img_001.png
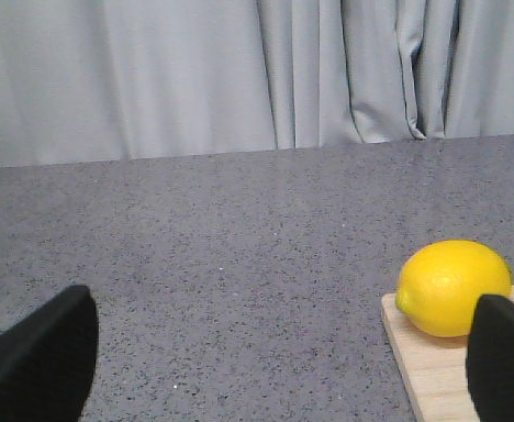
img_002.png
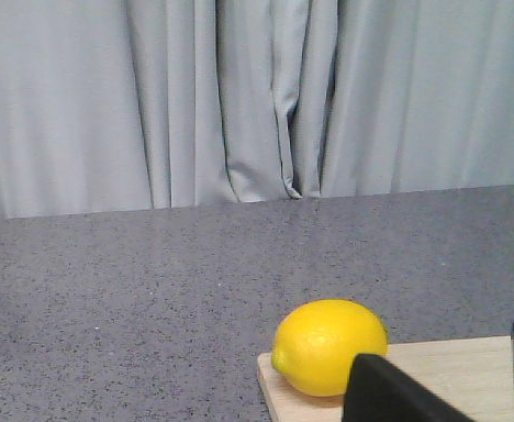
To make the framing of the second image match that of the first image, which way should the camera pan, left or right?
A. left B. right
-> A
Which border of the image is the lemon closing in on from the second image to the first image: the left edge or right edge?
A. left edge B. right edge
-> B
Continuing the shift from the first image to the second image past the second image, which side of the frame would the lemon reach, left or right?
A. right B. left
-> B
